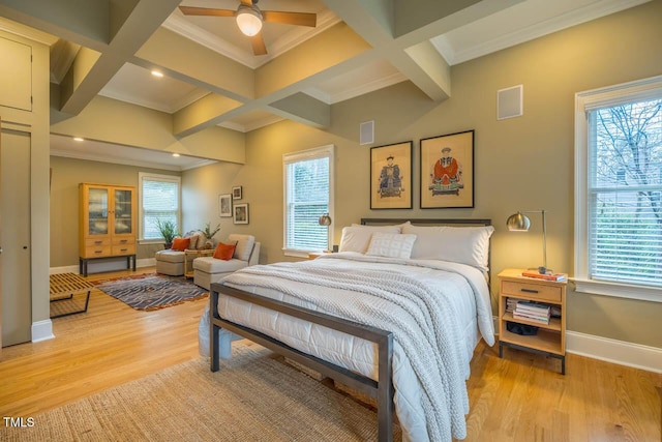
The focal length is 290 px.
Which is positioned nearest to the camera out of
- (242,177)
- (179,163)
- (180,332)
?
(180,332)

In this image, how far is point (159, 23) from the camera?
1.97 metres

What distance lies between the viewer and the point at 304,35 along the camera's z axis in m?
2.69

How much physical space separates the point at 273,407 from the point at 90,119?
4.21 m

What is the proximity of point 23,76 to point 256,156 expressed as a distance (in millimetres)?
3082

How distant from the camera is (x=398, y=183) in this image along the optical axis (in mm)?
3607

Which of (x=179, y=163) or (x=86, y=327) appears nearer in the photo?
(x=86, y=327)

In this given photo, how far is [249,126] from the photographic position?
5426 mm

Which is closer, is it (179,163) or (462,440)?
(462,440)

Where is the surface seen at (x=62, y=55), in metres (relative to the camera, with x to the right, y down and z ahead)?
(-2.84, -1.75, 3.05)

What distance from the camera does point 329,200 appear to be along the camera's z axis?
4328mm

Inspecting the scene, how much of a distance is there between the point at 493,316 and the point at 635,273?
3.80 ft

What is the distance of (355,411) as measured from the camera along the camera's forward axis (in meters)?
1.82

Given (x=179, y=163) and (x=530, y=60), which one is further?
(x=179, y=163)

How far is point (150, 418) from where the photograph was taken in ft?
5.76

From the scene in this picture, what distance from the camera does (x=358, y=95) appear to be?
3961mm

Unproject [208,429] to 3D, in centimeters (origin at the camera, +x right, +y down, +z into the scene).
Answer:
(-71, 120, 167)

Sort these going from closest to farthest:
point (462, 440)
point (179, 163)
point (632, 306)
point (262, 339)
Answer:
point (462, 440) → point (262, 339) → point (632, 306) → point (179, 163)

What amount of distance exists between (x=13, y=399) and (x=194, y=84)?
2835 mm

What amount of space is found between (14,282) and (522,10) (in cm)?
521

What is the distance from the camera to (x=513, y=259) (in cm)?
287

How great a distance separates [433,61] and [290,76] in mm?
1425

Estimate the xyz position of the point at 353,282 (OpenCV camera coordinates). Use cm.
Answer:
(15, 40, 191)
